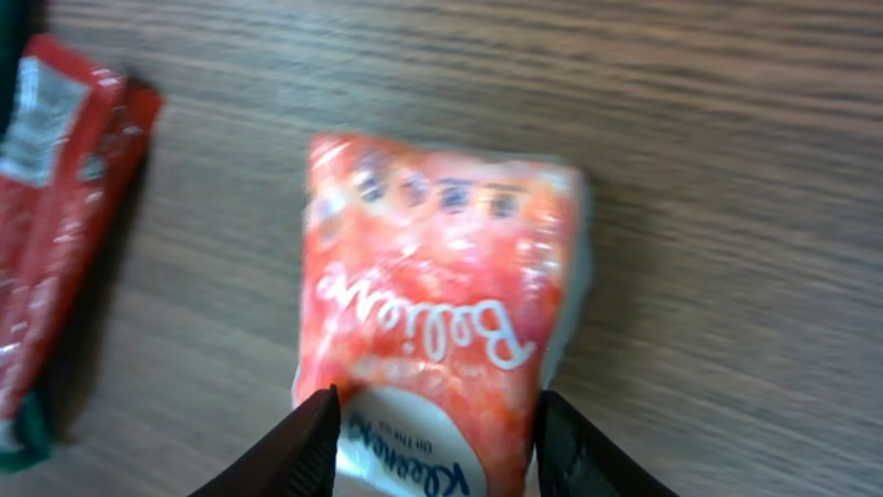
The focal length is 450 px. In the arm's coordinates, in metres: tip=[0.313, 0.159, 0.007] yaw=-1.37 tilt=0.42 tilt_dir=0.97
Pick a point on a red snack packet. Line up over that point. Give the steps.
Red snack packet: pixel (77, 133)
Going straight down, the gripper lands at: (436, 411)
Offset right in the picture ~ -0.107 m
Offset up in the picture ~ 0.062 m
Picture right, in the arm's axes = (cos(yaw), sin(yaw)) = (cos(-1.37), sin(-1.37)) = (0.199, -0.980)
Picture up, in the arm's axes = (-sin(yaw), cos(yaw)) = (0.980, 0.199)
Move = offset right * picture right + offset up * picture up = -0.107 * (0.199, -0.980) + 0.062 * (0.980, 0.199) = (0.039, 0.117) m
New position = tip + move = (0.313, 0.159) + (0.039, 0.117) = (0.352, 0.276) m
Distance to move = sqrt(0.039**2 + 0.117**2) = 0.123 m
Lined up to begin with (within 0.02 m)? 0.123 >= 0.02, so no
